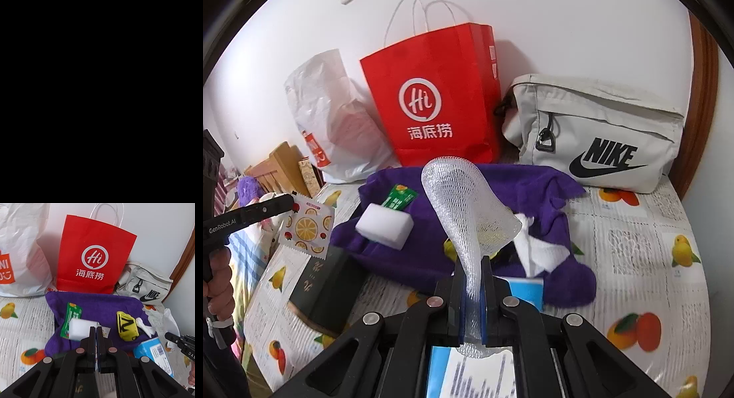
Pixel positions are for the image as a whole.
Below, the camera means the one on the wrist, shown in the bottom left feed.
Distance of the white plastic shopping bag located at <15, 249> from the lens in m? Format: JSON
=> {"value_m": 0.163}
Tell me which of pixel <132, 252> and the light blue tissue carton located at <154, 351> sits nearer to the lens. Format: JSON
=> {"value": "light blue tissue carton located at <154, 351>"}
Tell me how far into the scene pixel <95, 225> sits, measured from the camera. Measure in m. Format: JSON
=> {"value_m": 0.239}
